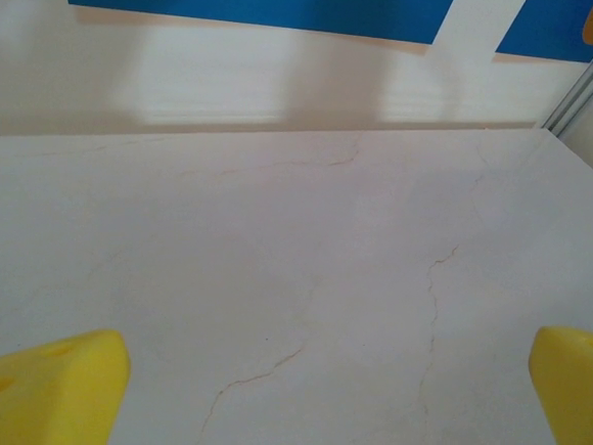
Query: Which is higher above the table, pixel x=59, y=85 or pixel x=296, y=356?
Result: Pixel x=59, y=85.
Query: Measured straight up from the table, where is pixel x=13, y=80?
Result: 4.8 cm.
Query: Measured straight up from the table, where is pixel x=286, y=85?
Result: 5.1 cm.
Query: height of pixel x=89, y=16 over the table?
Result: 11.5 cm.
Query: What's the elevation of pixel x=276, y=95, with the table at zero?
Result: 3.7 cm.
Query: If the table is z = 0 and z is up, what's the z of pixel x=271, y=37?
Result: 11.1 cm.
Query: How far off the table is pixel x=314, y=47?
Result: 10.4 cm.
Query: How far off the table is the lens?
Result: 29.8 cm.
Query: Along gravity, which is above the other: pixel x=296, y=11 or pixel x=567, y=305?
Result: Pixel x=296, y=11.
